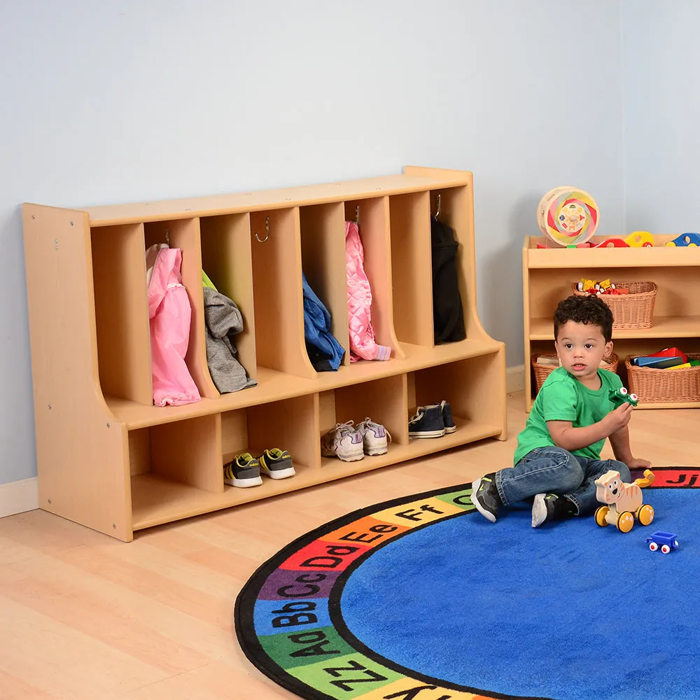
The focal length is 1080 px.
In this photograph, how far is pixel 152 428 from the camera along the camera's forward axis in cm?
339

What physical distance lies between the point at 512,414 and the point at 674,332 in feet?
2.20

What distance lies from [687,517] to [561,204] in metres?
1.51

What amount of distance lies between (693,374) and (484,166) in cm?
112

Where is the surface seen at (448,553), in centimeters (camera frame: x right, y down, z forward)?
(25, 51, 274)

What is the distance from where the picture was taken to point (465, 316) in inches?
150

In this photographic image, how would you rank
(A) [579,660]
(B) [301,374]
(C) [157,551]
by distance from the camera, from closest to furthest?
1. (A) [579,660]
2. (C) [157,551]
3. (B) [301,374]

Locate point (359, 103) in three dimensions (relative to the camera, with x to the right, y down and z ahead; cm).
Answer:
(3, -87, 384)

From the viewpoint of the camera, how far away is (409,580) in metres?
2.58

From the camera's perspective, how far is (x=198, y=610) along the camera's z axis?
2486 millimetres

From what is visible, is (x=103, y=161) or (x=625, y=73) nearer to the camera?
(x=103, y=161)

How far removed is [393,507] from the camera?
121 inches

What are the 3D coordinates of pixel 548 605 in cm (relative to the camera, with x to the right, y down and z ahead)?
(44, 57, 241)

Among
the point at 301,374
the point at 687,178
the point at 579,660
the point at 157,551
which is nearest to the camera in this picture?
the point at 579,660

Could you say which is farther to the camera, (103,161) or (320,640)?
(103,161)

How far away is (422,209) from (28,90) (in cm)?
130

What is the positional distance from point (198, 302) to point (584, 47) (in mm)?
2263

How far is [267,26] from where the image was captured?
356cm

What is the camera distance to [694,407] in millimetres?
4016

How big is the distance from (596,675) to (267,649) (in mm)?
663

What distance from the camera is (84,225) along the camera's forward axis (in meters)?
2.83

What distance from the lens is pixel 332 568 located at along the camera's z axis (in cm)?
267

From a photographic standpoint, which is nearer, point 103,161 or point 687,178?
point 103,161
